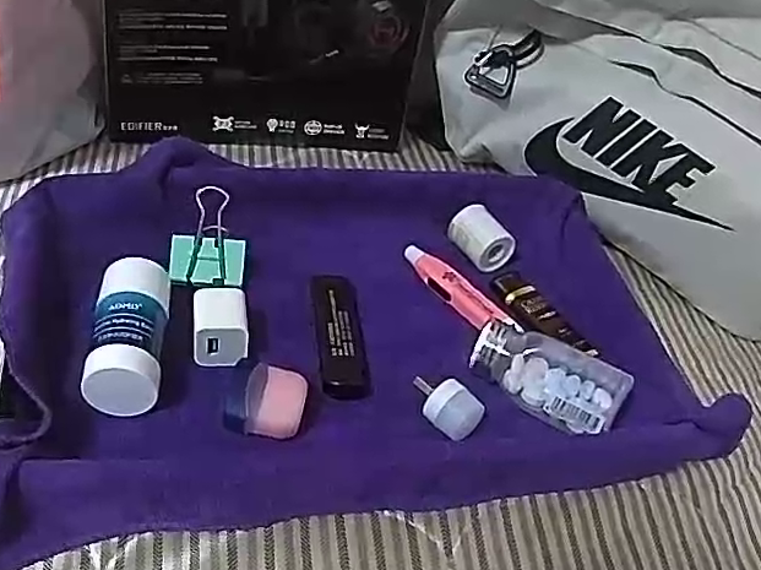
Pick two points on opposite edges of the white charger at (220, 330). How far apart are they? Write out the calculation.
Physical size ≈ 3.9 cm
Endpoints: (220, 287), (220, 367)
Size in pixels = 367 - 287 = 80 px
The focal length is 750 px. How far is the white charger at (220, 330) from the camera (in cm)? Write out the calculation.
Depth = focal length · physical size / size in pixels = 750 · 3.9 / 80 = 36.6 cm
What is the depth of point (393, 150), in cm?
53.2
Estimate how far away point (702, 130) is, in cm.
38.7
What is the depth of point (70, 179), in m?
0.419
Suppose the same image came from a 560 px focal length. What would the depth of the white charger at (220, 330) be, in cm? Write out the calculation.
Depth = focal length · physical size / size in pixels = 560 · 3.9 / 80 = 27.3 cm
